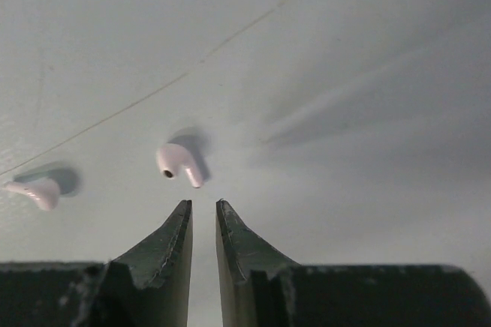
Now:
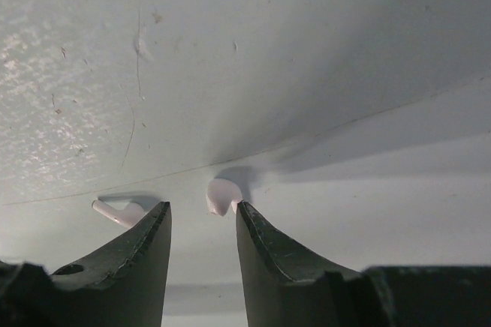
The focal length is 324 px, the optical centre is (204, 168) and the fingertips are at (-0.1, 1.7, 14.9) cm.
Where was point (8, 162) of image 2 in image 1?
out of view
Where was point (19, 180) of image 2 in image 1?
out of view
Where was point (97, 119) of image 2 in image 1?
[8, 66]
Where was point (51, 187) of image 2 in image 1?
out of view
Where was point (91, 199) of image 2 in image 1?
[5, 181]
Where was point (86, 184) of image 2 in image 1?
[1, 159]
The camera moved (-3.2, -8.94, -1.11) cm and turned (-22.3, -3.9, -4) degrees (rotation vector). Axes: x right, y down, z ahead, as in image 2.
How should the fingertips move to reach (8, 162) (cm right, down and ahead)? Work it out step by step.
Match in image 1: out of view, so can't triangulate
Depth ≈ 17.1 cm
Right of the camera ≈ -10.5 cm
Down from the camera ≈ -0.3 cm
Offset = (right, down, depth) − fingertips = (-10.5, -0.3, 17.1) − (-0.1, 1.7, 14.9) = (-10.4, -2.0, 2.2) cm
Between the fingers? no
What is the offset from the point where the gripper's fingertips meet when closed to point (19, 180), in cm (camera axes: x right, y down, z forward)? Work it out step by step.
Match in image 1: out of view, so can't triangulate
Depth ≈ 18.4 cm
Right of the camera = (x − centre x) × depth / focal length = (19 − 204) × 18.4 / 324 = -10.5 cm
Down from the camera = (y − centre y) × depth / focal length = (180 − 168) × 18.4 / 324 = 0.7 cm
Offset = (right, down, depth) − fingertips = (-10.5, 0.7, 18.4) − (-0.1, 1.7, 14.9) = (-10.4, -1.0, 3.5) cm
Between the fingers? no
